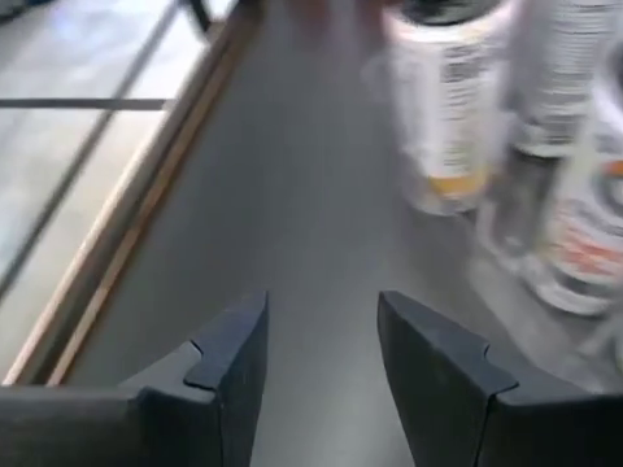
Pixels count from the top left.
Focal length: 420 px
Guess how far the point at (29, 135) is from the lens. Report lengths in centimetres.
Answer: 218.8 cm, roughly.
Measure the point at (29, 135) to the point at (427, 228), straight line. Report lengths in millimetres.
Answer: Best guess: 2533 mm.
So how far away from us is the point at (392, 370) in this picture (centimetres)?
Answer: Estimated at 9.6 cm.
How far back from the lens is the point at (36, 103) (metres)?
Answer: Around 2.358 m.
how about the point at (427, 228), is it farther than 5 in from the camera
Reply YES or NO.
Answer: YES
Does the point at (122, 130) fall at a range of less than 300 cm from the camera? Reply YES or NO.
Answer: YES
